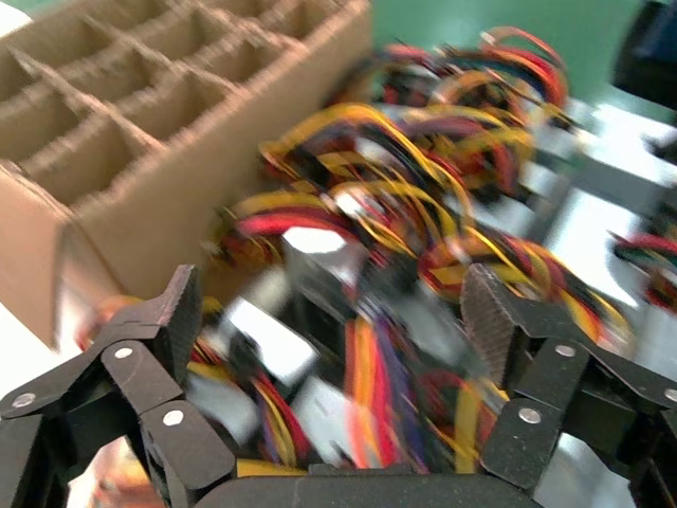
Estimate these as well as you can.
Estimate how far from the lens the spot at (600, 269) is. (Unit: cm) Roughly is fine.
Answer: Looks like 35cm.
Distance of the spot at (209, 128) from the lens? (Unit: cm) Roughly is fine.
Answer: Somewhere near 37cm.
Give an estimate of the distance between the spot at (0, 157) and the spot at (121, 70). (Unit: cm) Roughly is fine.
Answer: I'd say 15cm.
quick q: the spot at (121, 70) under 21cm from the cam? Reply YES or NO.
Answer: NO.
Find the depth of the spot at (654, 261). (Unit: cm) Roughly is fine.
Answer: 34cm.
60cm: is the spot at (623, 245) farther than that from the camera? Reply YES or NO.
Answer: NO.
